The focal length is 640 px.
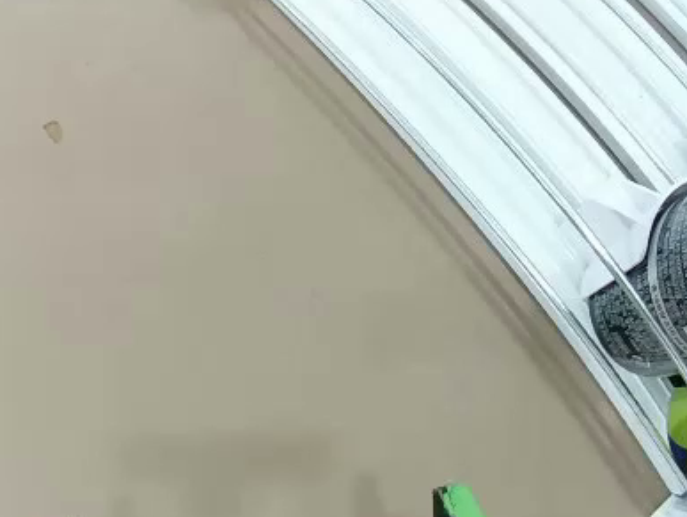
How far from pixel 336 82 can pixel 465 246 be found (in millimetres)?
88

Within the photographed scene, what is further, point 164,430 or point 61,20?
point 61,20

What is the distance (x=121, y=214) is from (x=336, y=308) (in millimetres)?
97

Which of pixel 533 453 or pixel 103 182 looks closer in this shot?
pixel 533 453

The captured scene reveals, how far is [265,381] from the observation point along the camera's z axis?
0.242m

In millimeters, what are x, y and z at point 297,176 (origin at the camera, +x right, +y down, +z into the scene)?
(-18, -33, 261)

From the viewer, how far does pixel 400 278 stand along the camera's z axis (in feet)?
0.827

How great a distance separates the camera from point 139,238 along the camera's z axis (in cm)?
25.4

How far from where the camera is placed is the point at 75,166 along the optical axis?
261 millimetres

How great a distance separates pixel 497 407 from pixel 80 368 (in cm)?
16.7

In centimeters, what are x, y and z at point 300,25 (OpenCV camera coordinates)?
(-1.7, -10.4, 27.4)

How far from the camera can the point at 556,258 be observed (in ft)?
0.808

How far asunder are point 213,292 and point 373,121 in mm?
97

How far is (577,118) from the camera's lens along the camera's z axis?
26.4 cm

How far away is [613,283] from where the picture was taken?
0.211m

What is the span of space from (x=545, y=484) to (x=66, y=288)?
21.0 cm

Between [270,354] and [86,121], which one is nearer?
[270,354]

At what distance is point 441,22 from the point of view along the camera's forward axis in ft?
0.897

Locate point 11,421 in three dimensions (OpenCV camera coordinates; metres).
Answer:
(-0.137, 0.066, 0.235)

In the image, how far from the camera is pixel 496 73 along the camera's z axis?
268 mm

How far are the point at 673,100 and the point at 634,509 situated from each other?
7.12 inches
